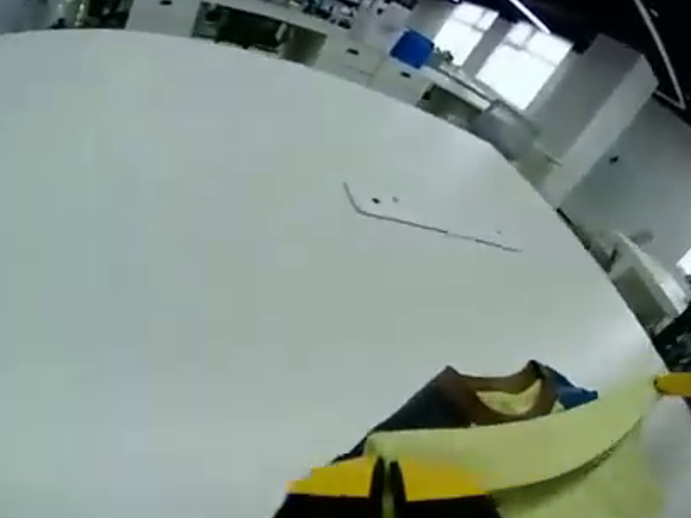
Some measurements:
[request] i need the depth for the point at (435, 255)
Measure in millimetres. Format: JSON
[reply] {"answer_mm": 371}
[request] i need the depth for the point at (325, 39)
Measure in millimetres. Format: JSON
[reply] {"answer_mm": 1890}
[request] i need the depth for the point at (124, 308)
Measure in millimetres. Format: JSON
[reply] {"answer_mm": 179}
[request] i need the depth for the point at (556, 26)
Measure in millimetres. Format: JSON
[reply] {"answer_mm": 4089}
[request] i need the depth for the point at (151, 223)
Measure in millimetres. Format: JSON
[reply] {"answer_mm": 235}
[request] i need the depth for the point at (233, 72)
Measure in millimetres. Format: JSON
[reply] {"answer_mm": 557}
